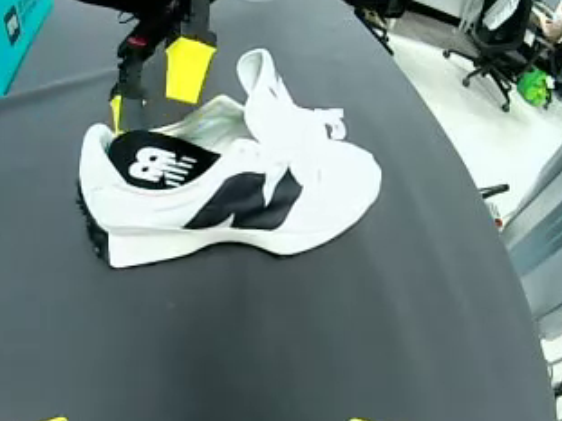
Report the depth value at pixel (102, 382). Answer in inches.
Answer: 9.8
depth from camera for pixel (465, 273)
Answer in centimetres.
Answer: 41.1
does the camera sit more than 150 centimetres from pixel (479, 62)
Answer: Yep.
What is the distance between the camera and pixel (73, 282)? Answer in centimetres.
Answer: 29.0
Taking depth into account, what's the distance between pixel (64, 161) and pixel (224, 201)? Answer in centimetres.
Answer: 20.9
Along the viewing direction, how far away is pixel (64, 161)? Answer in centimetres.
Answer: 36.7
